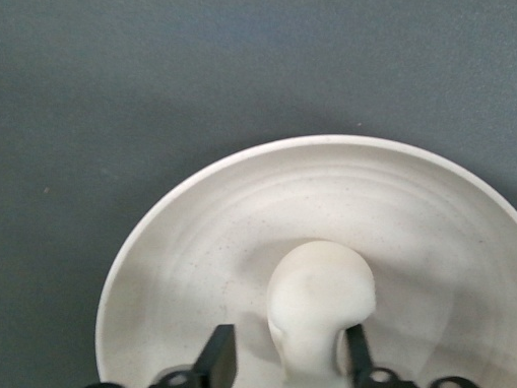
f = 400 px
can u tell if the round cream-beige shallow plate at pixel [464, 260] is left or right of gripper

Right.

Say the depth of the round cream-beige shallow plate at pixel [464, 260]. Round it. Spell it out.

Seventeen centimetres.

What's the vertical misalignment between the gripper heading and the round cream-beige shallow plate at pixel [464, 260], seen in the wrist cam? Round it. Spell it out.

Up by four centimetres.

